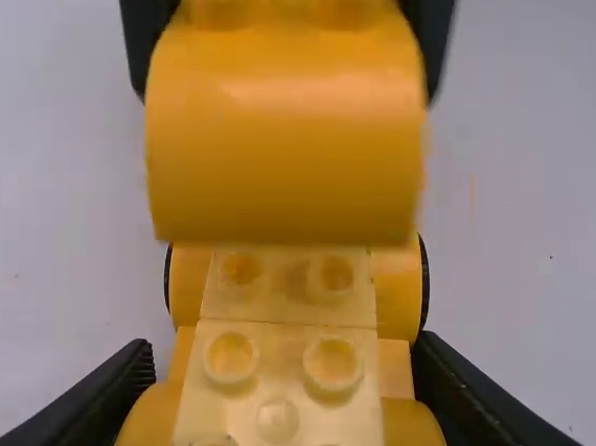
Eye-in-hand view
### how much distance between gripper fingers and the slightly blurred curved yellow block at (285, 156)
Looks like 6.3 cm.

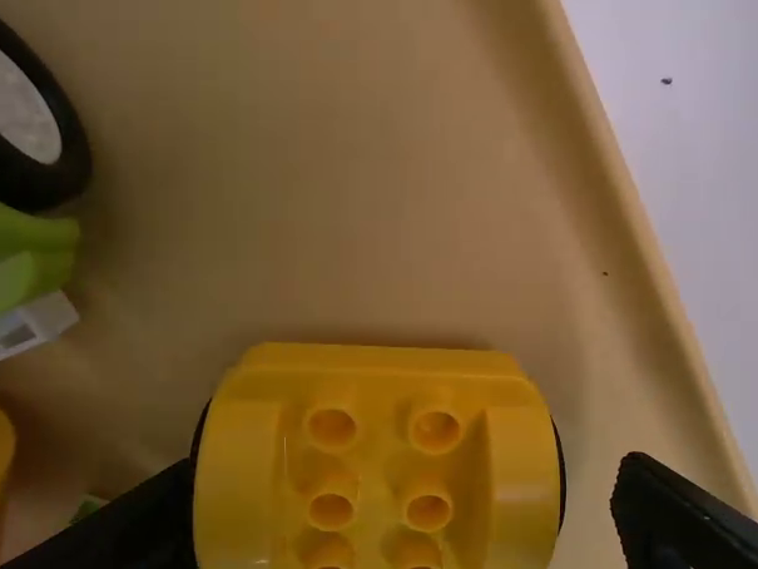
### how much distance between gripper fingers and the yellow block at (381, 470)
Looks like 1.6 cm.

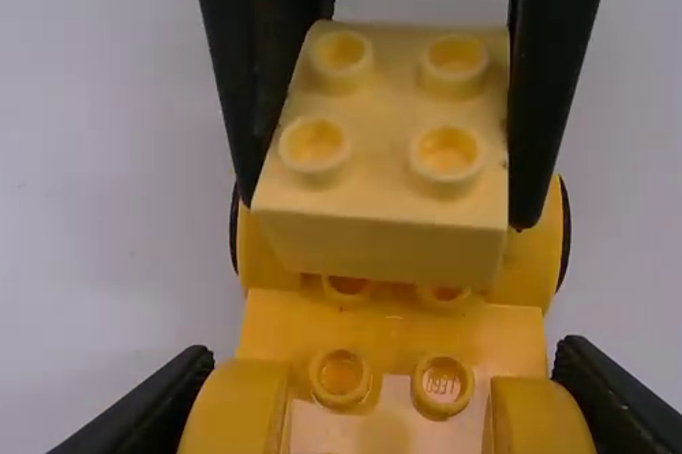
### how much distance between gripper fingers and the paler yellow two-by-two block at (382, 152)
Looks like 4.4 cm.

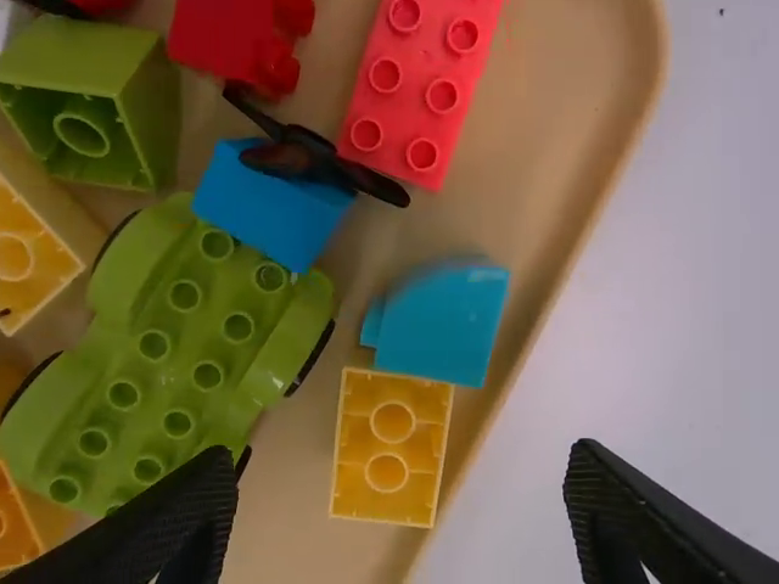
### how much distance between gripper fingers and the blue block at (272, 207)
Looks like 6.7 cm.

